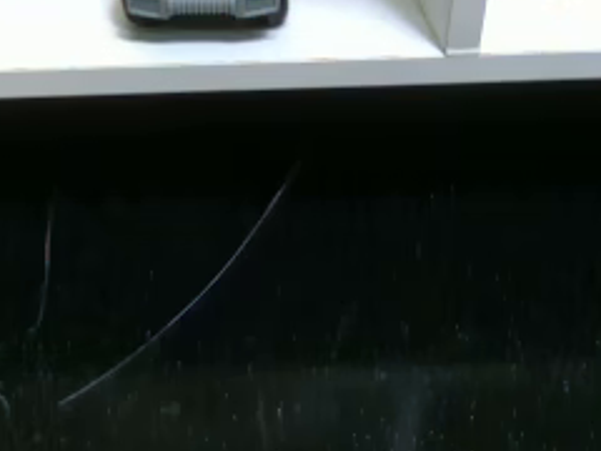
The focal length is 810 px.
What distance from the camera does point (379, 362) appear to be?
1.009 feet

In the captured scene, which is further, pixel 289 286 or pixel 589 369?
pixel 289 286

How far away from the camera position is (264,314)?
32.5 cm

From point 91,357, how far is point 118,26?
12.8 centimetres

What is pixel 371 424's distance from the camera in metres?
0.286

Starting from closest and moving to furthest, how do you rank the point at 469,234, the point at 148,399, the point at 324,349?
1. the point at 148,399
2. the point at 324,349
3. the point at 469,234

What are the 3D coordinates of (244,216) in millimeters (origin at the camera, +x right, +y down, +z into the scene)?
(-27, -4, 373)

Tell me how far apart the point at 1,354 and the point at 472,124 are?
0.865 ft

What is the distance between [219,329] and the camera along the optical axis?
1.043ft

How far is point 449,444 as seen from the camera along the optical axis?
0.921ft

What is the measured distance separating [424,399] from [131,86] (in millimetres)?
151

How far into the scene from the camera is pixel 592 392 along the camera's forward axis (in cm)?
30.1

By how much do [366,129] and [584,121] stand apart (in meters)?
0.114

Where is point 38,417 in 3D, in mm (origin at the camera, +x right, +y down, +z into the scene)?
(-91, 67, 280)

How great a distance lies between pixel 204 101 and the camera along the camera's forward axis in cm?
44.8

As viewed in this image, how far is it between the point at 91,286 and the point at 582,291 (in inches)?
7.78

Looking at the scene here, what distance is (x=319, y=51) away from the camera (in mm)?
295

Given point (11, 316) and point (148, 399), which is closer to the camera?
point (148, 399)

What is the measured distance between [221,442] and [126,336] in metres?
0.061

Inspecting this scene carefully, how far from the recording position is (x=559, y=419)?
29.1 cm

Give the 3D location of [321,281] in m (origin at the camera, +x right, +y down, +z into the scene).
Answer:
(0.008, 0.023, 0.341)

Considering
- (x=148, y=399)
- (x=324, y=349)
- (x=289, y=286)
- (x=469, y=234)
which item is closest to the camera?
(x=148, y=399)
